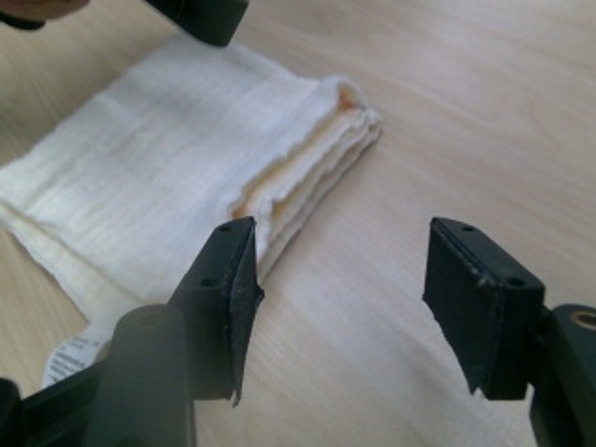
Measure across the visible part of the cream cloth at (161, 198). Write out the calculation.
Actual span ~ 16.1 cm
Edges: (57, 278), (316, 80)
Apparent span = sqrt((316 - 57)**2 + (278 - 80)**2) = 326 px
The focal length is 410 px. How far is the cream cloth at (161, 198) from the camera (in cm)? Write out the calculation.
Depth = focal length * actual span / apparent span = 410 * 16.1 / 326 = 20.2 cm
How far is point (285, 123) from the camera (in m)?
0.20
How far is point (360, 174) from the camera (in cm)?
18.2
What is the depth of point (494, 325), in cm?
7.0
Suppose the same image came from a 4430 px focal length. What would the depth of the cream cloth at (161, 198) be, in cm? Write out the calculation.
Depth = focal length * actual span / apparent span = 4430 * 16.1 / 326 = 218.8 cm
